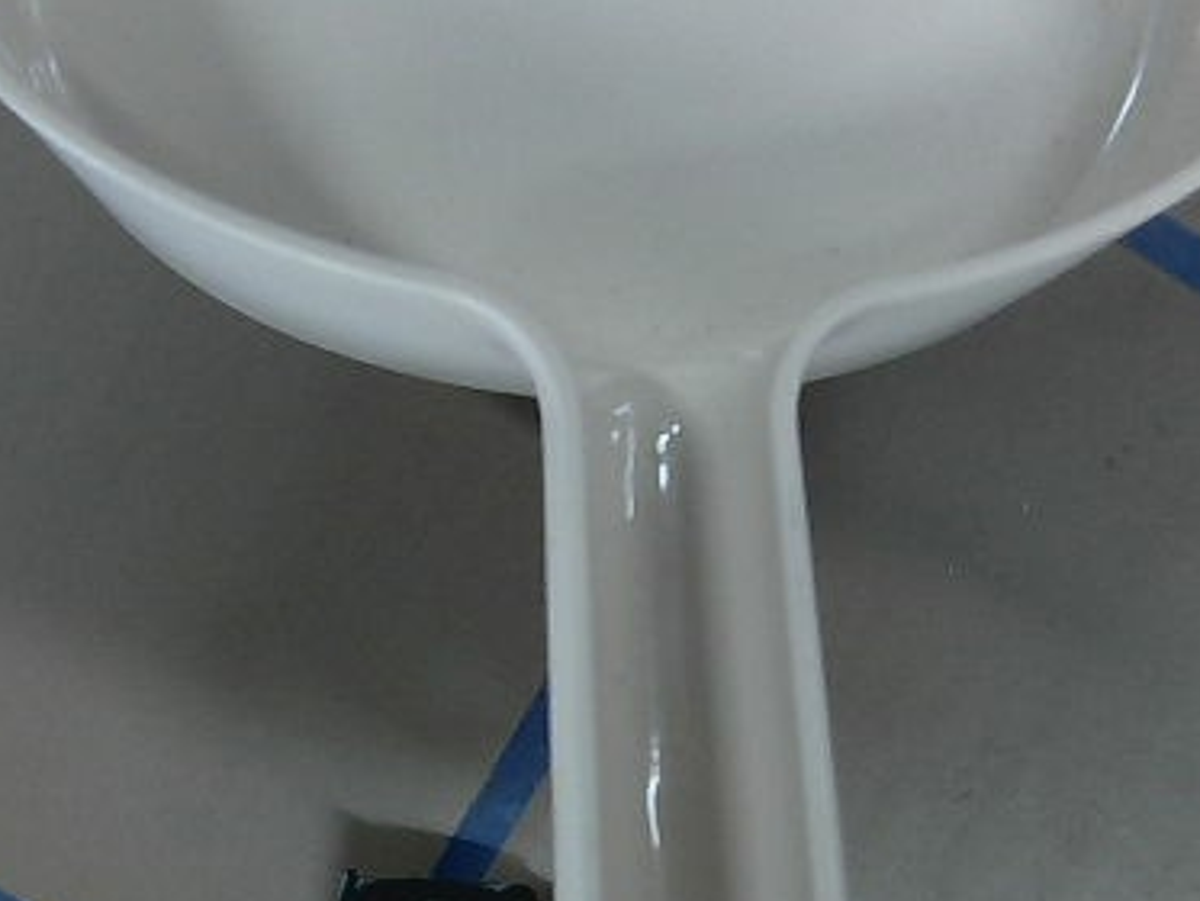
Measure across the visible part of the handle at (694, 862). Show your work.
Real size ≈ 2.8 cm
Edges: (558, 875), (836, 850)
Size in the image = √((836 - 558)² + (875 - 850)²) = 279 px
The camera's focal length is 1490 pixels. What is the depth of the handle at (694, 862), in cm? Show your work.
Depth = focal length × real size / size in the image = 1490 × 2.8 / 279 = 15.0 cm
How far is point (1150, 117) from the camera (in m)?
0.212
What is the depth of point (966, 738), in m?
0.311
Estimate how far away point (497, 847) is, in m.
0.309
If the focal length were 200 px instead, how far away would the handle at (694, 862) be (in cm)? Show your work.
Depth = focal length × real size / size in the image = 200 × 2.8 / 279 = 2.0 cm
